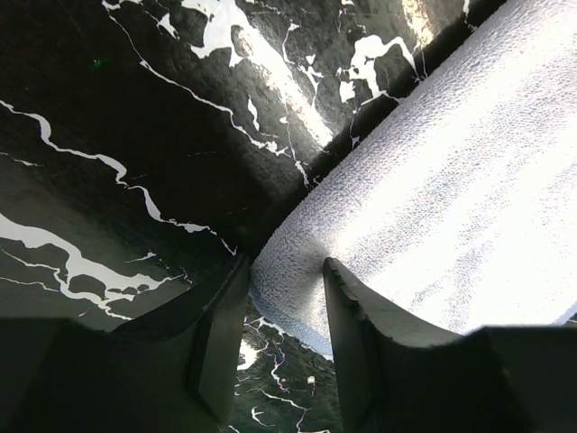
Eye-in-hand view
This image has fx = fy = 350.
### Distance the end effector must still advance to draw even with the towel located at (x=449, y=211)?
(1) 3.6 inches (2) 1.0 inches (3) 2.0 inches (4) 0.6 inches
2

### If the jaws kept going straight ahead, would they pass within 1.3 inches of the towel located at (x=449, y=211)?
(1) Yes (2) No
2

